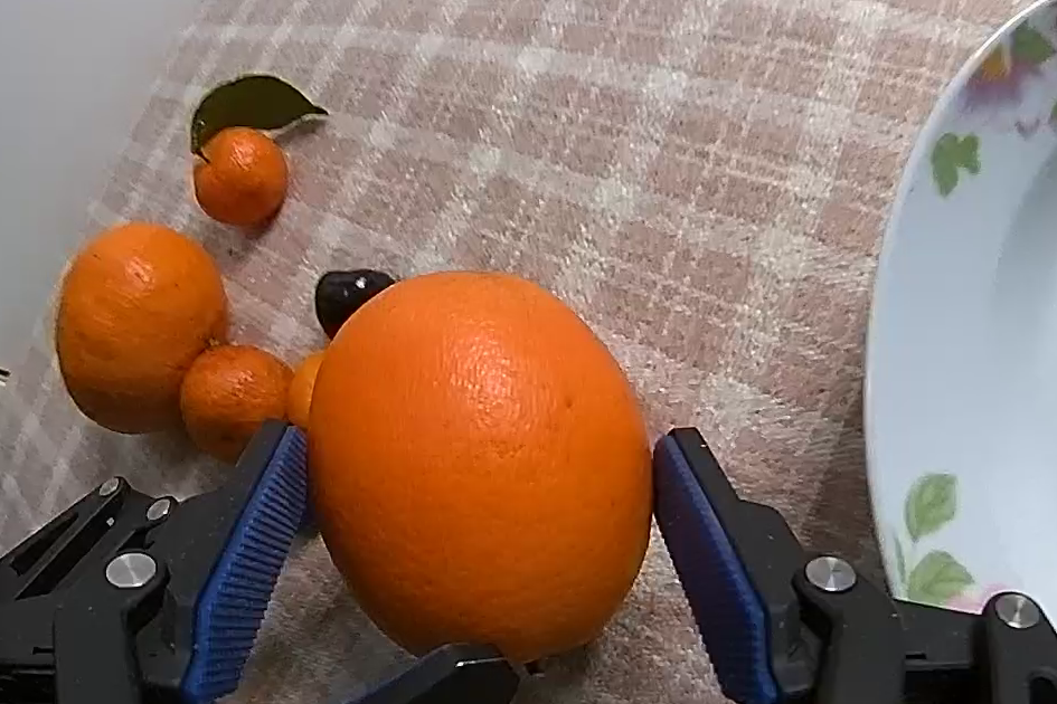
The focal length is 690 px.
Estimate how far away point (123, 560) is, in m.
0.07
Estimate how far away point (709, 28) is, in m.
0.19
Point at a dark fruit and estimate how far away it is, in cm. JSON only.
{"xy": [333, 288], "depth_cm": 20.0}
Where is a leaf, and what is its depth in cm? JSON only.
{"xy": [258, 102], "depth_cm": 25.0}
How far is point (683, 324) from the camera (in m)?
0.16
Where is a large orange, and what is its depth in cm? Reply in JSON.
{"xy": [482, 485], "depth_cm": 10.0}
